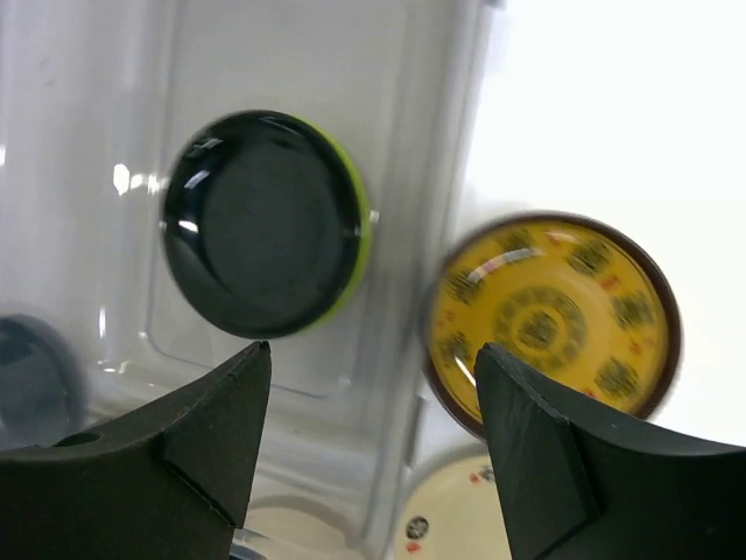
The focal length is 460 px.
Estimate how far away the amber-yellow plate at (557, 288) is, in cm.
26.7
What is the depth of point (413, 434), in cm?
31.9
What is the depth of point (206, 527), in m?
0.092
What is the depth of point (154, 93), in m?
0.355
